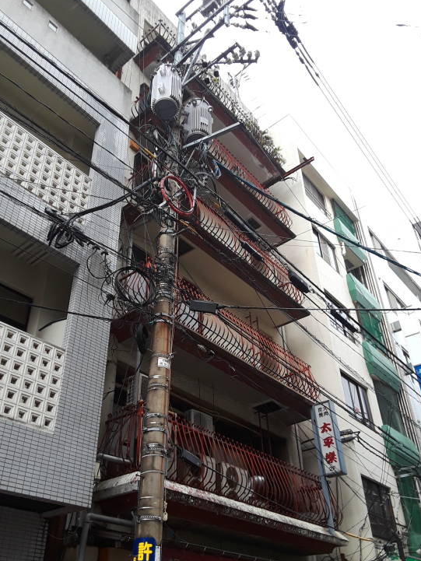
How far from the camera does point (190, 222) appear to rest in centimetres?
1270

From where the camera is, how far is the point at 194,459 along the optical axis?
8488 millimetres

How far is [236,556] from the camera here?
9933 mm

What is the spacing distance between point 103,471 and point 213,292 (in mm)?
7316

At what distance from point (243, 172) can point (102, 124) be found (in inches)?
277

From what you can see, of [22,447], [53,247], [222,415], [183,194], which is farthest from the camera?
[222,415]

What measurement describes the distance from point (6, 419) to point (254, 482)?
6.00m

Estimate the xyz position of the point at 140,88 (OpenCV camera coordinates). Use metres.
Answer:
(-2.13, -5.85, 15.75)

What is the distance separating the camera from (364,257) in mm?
24186

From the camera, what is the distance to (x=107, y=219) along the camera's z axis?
10.2 metres

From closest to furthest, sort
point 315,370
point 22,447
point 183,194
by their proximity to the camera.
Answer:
point 22,447
point 183,194
point 315,370

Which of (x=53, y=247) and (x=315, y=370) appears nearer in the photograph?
(x=53, y=247)

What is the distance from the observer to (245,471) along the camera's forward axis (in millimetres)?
10906

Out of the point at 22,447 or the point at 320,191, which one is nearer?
the point at 22,447

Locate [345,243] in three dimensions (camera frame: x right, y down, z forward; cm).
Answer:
(600, -165, 2289)

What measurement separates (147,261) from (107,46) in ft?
21.7

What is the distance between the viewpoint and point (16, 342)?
7715 mm

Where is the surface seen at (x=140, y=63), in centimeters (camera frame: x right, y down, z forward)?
(-219, -677, 1617)

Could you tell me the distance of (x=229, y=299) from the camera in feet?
52.1

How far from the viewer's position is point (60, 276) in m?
10.3

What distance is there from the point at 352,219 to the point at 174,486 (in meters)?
19.6

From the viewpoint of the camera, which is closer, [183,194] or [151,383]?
[151,383]

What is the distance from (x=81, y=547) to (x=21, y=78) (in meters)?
8.62
